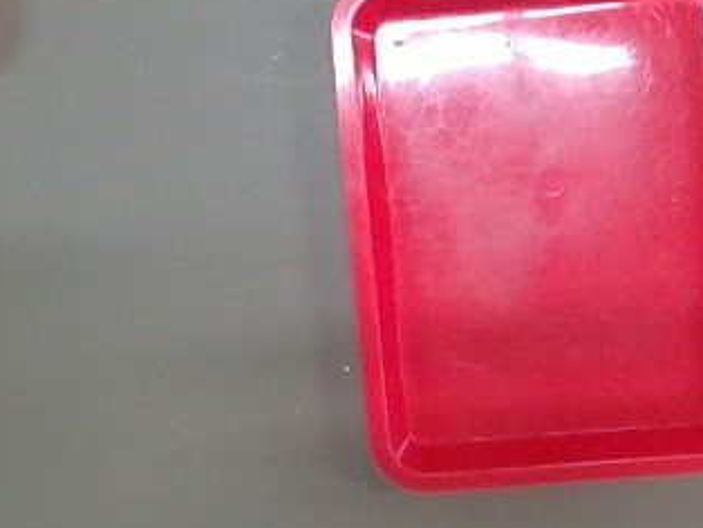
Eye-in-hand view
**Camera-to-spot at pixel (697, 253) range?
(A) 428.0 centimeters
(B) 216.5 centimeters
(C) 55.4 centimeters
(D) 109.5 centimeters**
C

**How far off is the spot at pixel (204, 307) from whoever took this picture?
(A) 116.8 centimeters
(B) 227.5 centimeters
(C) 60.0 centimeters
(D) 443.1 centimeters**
C

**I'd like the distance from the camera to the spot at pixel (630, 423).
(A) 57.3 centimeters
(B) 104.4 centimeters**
A

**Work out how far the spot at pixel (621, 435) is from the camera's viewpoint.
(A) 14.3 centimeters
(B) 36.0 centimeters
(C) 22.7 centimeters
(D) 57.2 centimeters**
D

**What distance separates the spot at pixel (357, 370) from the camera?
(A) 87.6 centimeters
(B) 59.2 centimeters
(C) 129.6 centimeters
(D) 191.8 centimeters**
B

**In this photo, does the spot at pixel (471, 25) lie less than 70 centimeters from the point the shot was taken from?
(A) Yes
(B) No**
A

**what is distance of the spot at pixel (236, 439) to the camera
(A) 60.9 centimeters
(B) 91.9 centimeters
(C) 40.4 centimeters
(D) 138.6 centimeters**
A

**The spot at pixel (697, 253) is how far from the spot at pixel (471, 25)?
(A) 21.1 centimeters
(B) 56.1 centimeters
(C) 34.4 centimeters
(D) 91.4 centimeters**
A

